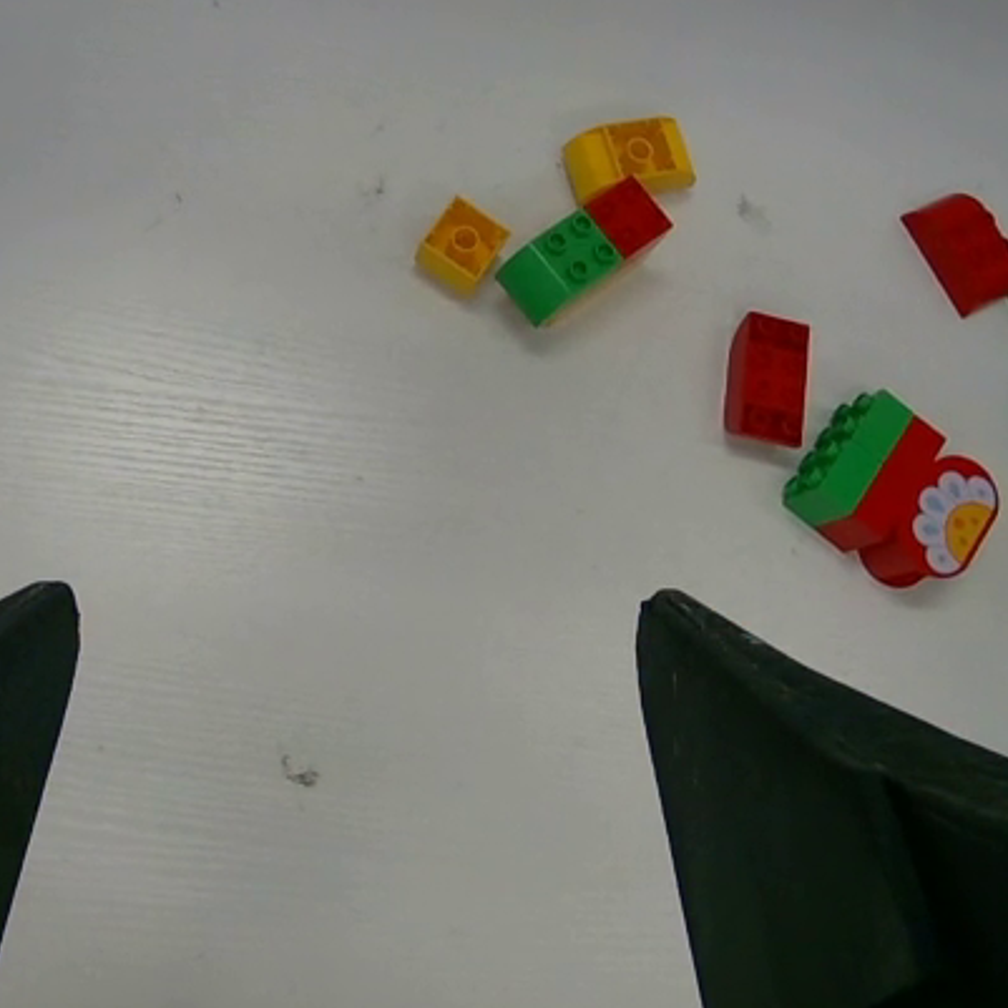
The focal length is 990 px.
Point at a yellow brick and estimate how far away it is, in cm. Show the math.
Position in the image: (458, 252)
Edge pixels: (434, 228), (488, 264)
Apparent size = sqrt((488 - 434)**2 + (264 - 228)**2) = 65 px
Physical size ~ 3.0 cm
Depth = focal length * physical size / apparent size = 990 * 3.0 / 65 = 45.7 cm
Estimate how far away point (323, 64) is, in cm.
48.3
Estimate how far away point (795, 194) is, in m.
0.506
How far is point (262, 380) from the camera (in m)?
0.442
